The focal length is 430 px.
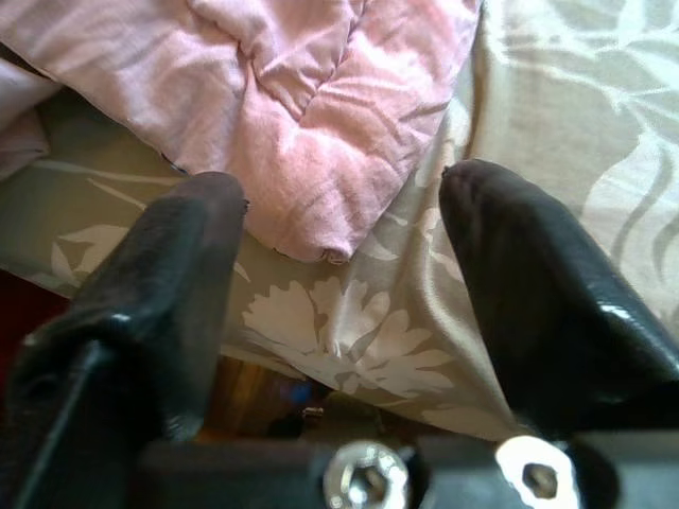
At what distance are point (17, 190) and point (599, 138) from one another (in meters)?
0.249

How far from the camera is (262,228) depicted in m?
0.161

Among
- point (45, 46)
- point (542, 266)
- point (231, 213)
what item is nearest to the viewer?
point (542, 266)

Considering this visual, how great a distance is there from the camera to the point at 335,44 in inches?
6.21

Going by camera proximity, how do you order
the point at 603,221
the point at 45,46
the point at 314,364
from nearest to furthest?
the point at 45,46 → the point at 603,221 → the point at 314,364

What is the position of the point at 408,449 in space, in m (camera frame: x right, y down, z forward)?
(0.010, 0.027, 0.057)

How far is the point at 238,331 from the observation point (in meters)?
0.209

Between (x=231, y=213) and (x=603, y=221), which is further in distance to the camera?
(x=603, y=221)

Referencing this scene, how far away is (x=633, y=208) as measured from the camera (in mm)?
166

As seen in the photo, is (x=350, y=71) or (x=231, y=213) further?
(x=350, y=71)

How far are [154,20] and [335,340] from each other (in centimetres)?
14.3

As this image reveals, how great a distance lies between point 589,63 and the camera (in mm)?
180

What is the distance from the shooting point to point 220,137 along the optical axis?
0.155m

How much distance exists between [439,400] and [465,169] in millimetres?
148

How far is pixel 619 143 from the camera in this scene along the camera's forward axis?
172 millimetres

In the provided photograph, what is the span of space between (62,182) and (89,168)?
0.016m

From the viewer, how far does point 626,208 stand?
6.56 inches

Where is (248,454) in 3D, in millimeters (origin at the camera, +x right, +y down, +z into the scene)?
(-10, 24, 51)

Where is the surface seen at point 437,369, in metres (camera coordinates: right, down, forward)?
(0.046, 0.054, 0.189)

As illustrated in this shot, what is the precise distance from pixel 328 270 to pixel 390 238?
0.030 m

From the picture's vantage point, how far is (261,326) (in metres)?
0.199

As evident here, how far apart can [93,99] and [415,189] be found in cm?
12.3
